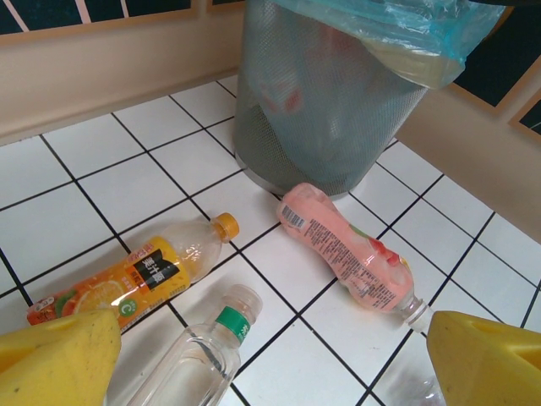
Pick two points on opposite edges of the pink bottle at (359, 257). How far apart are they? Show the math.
True span ≈ 6.0 cm
Endpoints: (340, 281), (375, 239)
Span in the image = √((375 - 340)² + (281 - 239)²) = 55 px
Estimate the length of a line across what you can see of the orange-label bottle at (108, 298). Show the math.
True span ≈ 5.3 cm
Endpoints: (96, 275), (125, 328)
Span in the image = √((125 - 96)² + (328 - 275)²) = 60 px
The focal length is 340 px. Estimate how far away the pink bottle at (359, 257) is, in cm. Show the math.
Distance = focal length · true span / span in the image = 340 · 6.0 / 55 = 37.1 cm
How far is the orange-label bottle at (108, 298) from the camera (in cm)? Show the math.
Distance = focal length · true span / span in the image = 340 · 5.3 / 60 = 30.0 cm
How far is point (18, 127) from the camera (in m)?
0.45
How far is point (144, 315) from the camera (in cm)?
31.0
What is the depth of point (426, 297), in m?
0.42
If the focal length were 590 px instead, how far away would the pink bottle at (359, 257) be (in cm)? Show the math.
Distance = focal length · true span / span in the image = 590 · 6.0 / 55 = 64.4 cm
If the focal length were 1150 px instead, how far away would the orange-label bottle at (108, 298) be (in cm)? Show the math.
Distance = focal length · true span / span in the image = 1150 · 5.3 / 60 = 101.6 cm
